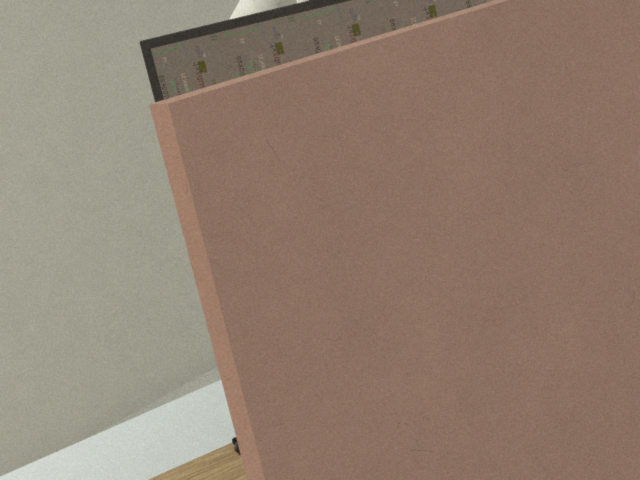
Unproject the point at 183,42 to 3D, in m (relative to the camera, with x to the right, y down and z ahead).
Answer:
(-0.129, -0.187, 1.257)

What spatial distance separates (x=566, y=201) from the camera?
2.605ft

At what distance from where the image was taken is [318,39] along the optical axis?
49.97 inches

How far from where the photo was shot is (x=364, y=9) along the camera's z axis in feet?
4.159

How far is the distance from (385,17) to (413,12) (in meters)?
0.027

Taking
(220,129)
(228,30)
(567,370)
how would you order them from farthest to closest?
(228,30) → (567,370) → (220,129)

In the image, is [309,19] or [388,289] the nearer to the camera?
[388,289]

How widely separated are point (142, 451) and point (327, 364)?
32.20 inches

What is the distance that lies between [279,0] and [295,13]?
0.839 feet

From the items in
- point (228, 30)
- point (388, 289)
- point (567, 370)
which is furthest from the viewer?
point (228, 30)

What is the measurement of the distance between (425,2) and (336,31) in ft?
0.295

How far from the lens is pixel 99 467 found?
1461mm

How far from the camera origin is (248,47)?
1264 mm

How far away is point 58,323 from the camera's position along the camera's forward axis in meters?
3.941

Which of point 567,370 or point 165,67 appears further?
point 165,67

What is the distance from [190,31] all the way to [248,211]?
2.032 ft

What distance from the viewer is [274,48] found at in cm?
126.7

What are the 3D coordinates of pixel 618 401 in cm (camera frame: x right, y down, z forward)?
(18.7, 10.1, 83.0)

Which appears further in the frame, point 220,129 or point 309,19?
point 309,19

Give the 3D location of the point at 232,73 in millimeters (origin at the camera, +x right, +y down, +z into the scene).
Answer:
(-84, -159, 1267)

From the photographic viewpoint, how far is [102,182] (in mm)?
4065

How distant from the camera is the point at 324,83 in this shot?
27.20 inches

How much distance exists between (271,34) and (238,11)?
0.340m
